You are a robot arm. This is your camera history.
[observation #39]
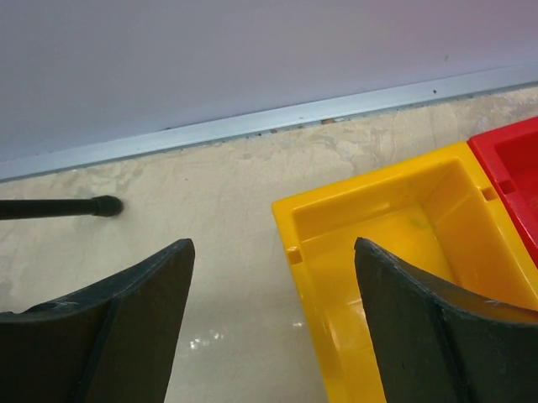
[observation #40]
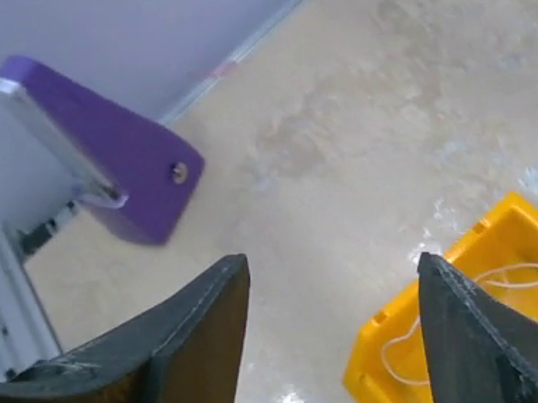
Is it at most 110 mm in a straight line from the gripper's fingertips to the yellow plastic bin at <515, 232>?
No.
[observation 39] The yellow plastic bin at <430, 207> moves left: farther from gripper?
No.
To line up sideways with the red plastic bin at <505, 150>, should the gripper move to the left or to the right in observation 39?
right
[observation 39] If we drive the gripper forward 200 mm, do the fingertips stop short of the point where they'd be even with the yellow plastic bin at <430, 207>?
No.
